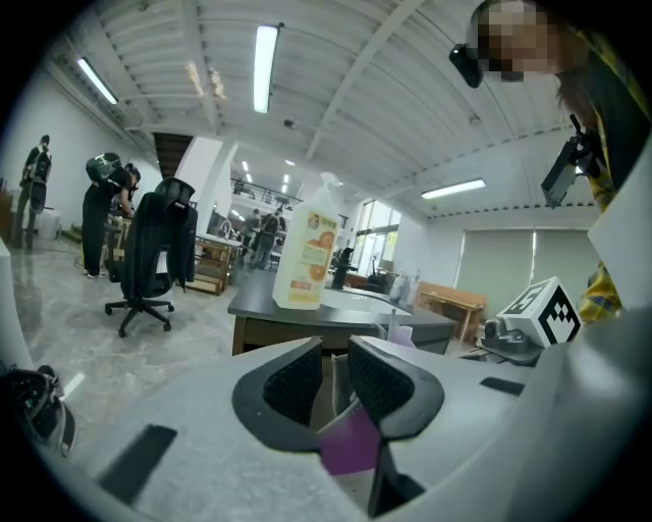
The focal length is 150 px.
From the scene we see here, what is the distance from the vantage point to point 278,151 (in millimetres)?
2557

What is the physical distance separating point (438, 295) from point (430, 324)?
11.434 feet

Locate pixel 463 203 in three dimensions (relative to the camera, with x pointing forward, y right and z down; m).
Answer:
(2.840, 3.055, -1.341)

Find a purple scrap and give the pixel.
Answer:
(350,447)

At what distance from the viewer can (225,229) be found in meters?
2.658

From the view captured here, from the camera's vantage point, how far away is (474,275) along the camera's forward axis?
2903 millimetres

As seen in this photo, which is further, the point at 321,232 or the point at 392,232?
the point at 392,232

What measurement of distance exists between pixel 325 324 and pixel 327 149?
10.549ft

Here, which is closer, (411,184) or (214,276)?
(214,276)

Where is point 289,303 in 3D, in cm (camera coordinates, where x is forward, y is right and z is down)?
(29.1, -8.3, 8.4)

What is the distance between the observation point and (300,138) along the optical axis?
2.378 m

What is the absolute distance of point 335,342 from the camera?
0.309m

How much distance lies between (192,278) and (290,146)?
2921 mm

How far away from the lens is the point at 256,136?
7.653ft

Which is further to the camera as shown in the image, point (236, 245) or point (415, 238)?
point (415, 238)

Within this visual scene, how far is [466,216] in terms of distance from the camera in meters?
3.180

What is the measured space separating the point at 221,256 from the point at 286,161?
2469 mm

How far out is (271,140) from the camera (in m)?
2.453
